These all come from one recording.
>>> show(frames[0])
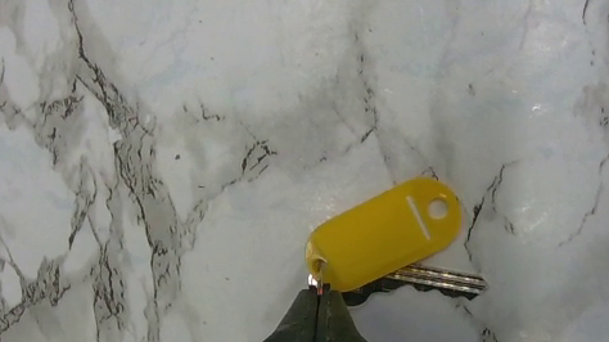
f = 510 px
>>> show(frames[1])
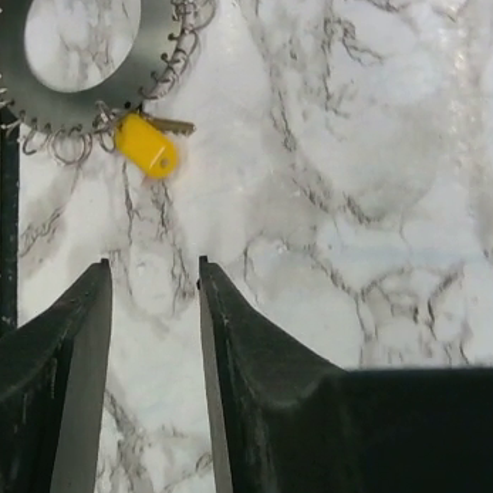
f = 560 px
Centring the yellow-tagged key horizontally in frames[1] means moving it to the right.
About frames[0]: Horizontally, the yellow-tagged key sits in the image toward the right.
